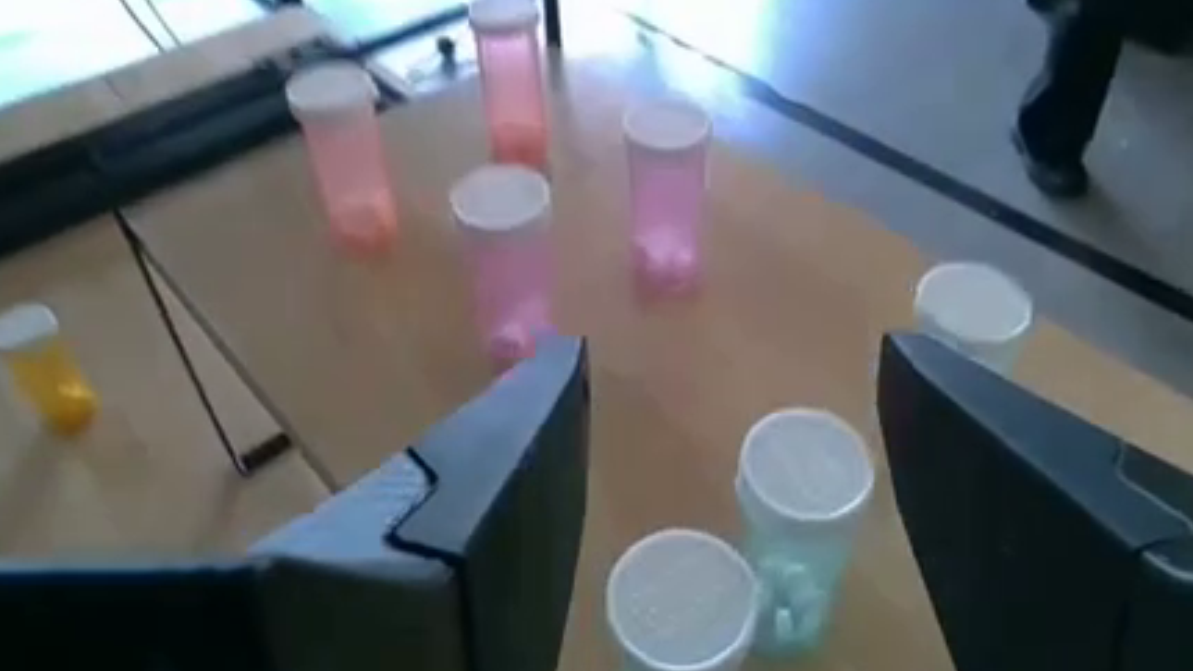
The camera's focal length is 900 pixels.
[request] Which would a vertical shutter slit moving right-to-left across the frame expose first, the pink bottle @ (328, 90) or the pale teal bottle @ (803, 486)?
[reply] The pale teal bottle
[request] Which border of the image, left or right, is nearer to the pale teal bottle @ (803, 486)?
[reply] Right
[request] Copying the photo's arrangement of the pink bottle @ (328, 90) and the white cap @ (681, 600) onto a shelf, which side would the white cap @ (681, 600) occupy, right or left?
[reply] Right
[request] With y measured downward from the top of the image, whose center has the lower y number, the white cap @ (681, 600) or the pink bottle @ (328, 90)?
[reply] The pink bottle
